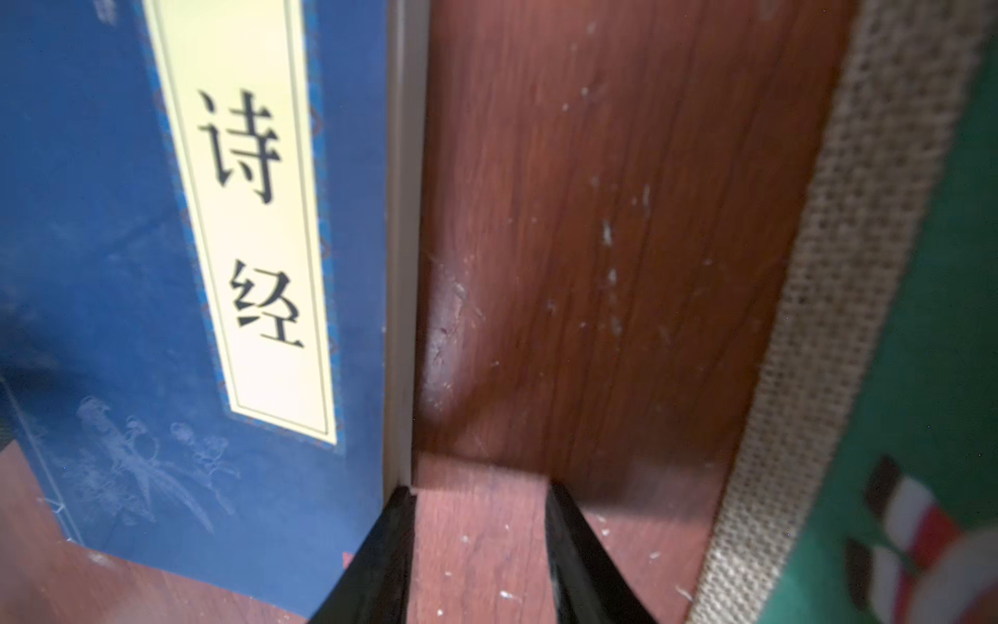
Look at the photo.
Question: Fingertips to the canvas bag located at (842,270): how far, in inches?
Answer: 4

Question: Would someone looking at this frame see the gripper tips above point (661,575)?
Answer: yes

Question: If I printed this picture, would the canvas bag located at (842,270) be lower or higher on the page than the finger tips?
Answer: higher

